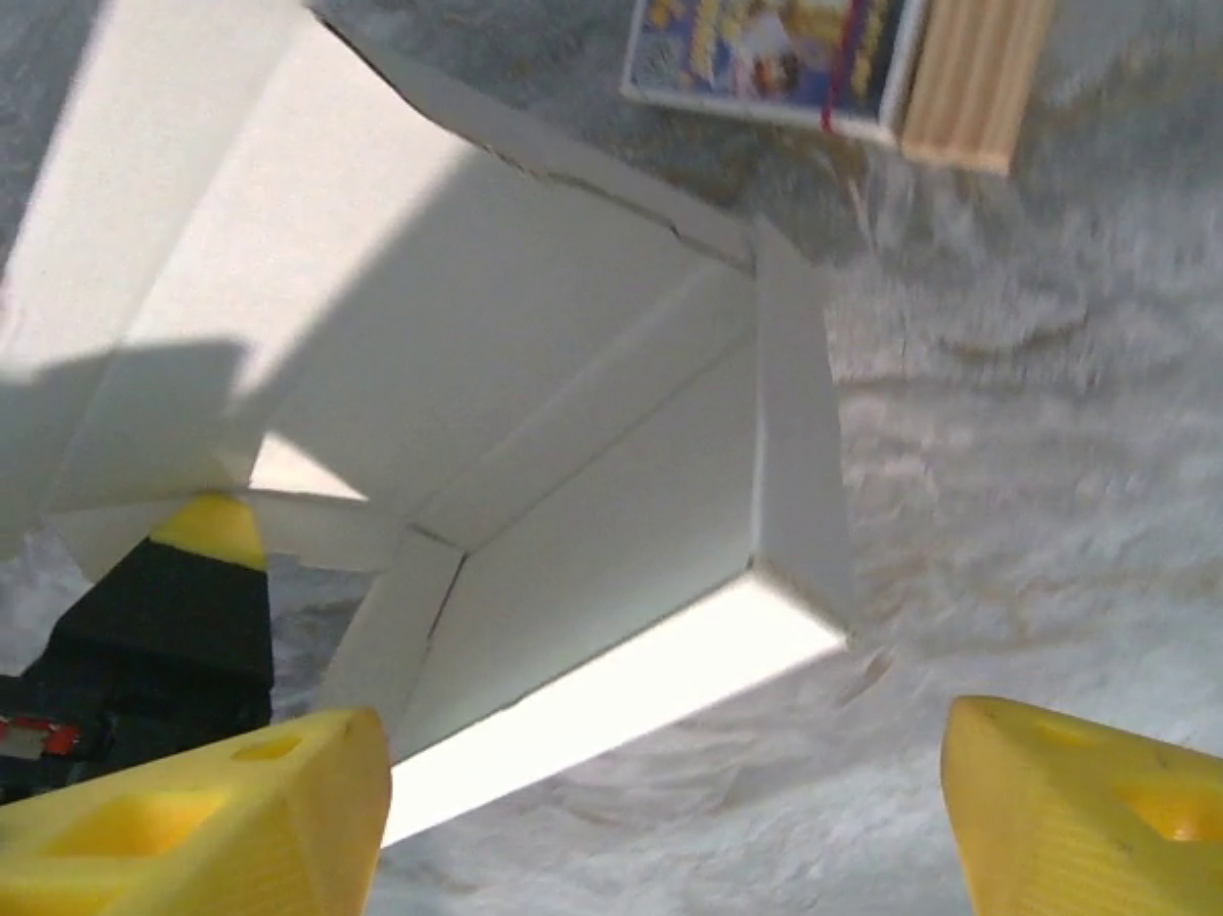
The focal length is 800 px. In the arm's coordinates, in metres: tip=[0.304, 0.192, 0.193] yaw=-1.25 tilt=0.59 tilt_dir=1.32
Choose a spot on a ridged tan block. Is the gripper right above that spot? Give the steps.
Ridged tan block: at (992, 1)
Going straight down, the gripper lands at: (811, 607)
Error right in the image ≈ 0.011 m
Error up in the image ≈ 0.132 m
Image right, in the arm's axes = (cos(yaw), sin(yaw)) = (cos(-1.25), sin(-1.25)) = (0.315, -0.949)
Image up, in the arm's axes = (-sin(yaw), cos(yaw)) = (0.949, 0.315)
Move = error right * image right + error up * image up = 0.011 * (0.315, -0.949) + 0.132 * (0.949, 0.315) = (0.129, 0.031) m
Goal = tip + move = (0.304, 0.192) + (0.129, 0.031) = (0.433, 0.223) m
Length of the move = sqrt(0.129^2 + 0.031^2) = 0.133 m
Lined up (within 0.02 m)? 0.133 >= 0.02, so no
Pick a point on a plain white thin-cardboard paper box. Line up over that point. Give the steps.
Plain white thin-cardboard paper box: at (493, 373)
Going straight down, the gripper lands at: (811, 607)
Error right in the image ≈ -0.118 m
Error up in the image ≈ 0.036 m
Image right, in the arm's axes = (cos(yaw), sin(yaw)) = (cos(-1.25), sin(-1.25)) = (0.315, -0.949)
Image up, in the arm's axes = (-sin(yaw), cos(yaw)) = (0.949, 0.315)
Move = error right * image right + error up * image up = -0.118 * (0.315, -0.949) + 0.036 * (0.949, 0.315) = (-0.003, 0.123) m
Goal = tip + move = (0.304, 0.192) + (-0.003, 0.123) = (0.301, 0.315) m
Length of the move = sqrt((-0.003)^2 + 0.123^2) = 0.123 m
Already lined up (within 0.02 m)? 0.123 >= 0.02, so no
